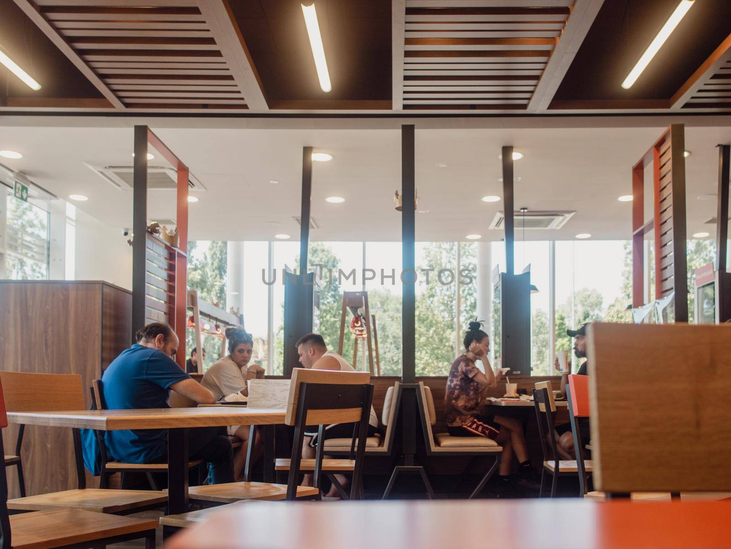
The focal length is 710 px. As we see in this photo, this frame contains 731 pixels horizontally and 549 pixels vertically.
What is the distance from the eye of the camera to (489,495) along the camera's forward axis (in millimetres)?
5691

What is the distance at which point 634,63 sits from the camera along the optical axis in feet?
18.5

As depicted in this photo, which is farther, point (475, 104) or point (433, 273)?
point (433, 273)

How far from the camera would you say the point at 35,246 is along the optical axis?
10.5 meters

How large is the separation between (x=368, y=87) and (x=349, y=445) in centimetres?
319

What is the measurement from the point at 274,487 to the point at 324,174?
540cm

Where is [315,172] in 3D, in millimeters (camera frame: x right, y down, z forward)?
(-555, -1128, 7883)

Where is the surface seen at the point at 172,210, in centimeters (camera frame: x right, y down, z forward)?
(-263, -87, 970)

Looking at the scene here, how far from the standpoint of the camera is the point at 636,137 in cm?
664

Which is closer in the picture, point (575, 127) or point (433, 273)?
point (575, 127)

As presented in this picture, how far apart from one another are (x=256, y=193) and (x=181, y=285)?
1836mm

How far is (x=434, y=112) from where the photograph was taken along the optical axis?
621 cm

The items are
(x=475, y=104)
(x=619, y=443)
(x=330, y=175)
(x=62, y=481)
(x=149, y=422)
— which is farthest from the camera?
(x=330, y=175)

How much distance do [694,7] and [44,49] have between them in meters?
5.08

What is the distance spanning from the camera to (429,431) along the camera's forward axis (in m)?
5.07

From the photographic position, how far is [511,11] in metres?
4.53

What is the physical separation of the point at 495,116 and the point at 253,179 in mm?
3039

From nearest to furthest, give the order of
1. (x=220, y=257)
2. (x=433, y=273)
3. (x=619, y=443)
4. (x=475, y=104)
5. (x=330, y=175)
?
(x=619, y=443), (x=475, y=104), (x=330, y=175), (x=433, y=273), (x=220, y=257)

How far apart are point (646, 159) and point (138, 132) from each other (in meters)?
4.95

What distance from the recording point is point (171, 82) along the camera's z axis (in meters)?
5.59

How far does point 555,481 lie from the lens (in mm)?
3848

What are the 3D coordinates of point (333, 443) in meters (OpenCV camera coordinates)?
(-0.22, 1.15, 4.84)

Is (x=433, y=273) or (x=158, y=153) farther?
(x=433, y=273)
